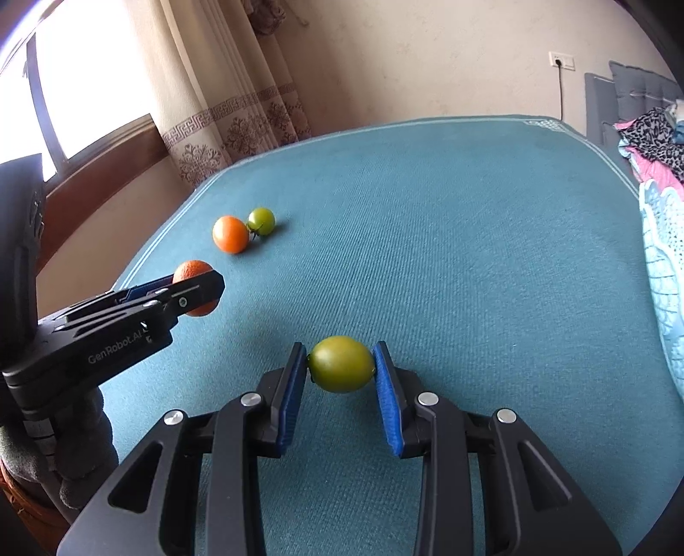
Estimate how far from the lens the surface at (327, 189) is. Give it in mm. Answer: 301 mm.
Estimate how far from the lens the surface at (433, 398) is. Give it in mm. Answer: 76 mm.
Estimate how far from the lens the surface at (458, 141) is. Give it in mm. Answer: 314 mm.
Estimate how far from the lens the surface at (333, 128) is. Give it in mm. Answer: 1319 mm.
